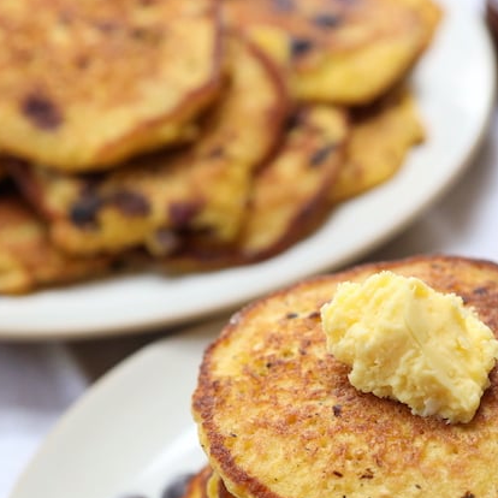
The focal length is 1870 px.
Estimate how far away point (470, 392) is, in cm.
38.9
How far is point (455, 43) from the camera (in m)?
0.605
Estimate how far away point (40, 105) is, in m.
0.531
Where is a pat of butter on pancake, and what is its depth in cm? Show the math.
Position in the image: (411, 345)
Edge pixels: (330, 301), (487, 387)
Span in the image = √((487 − 330)² + (387 − 301)²) = 179 px
Real span ≈ 3.7 cm
Depth = focal length × real span ÷ span in the image = 1870 × 3.7 ÷ 179 = 38.7 cm
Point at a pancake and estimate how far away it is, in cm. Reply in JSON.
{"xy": [386, 443], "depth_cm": 38.9}
